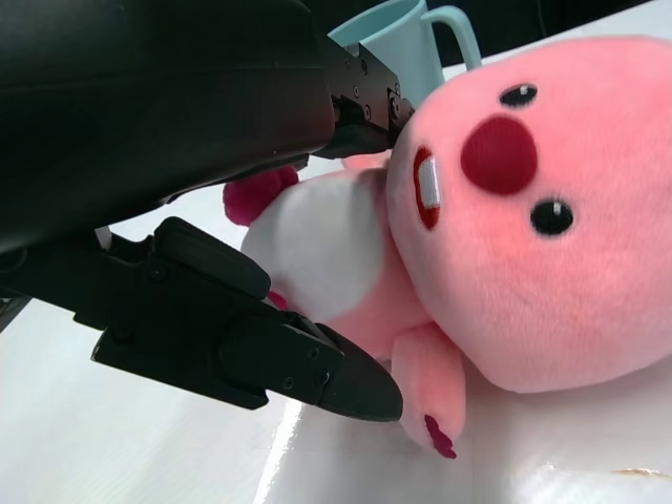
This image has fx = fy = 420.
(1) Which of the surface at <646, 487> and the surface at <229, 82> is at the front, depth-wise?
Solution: surface at <229, 82>
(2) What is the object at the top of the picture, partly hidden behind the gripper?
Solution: A light blue-green mug
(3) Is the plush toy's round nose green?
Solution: No, its nose is red.
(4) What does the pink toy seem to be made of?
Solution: Soft plush fabric
